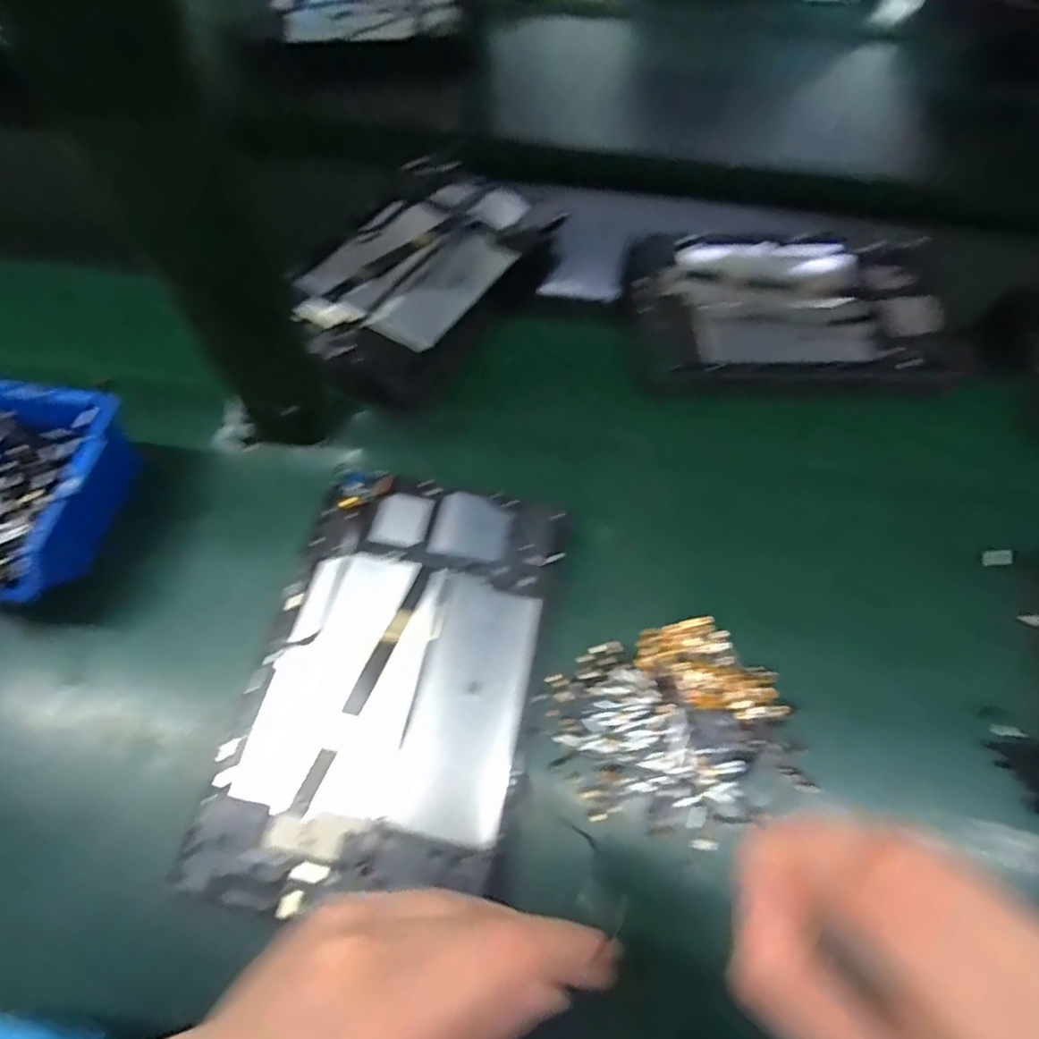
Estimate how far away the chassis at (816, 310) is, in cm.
45.6
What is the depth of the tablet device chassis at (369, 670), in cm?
32.4
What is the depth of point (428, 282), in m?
0.464
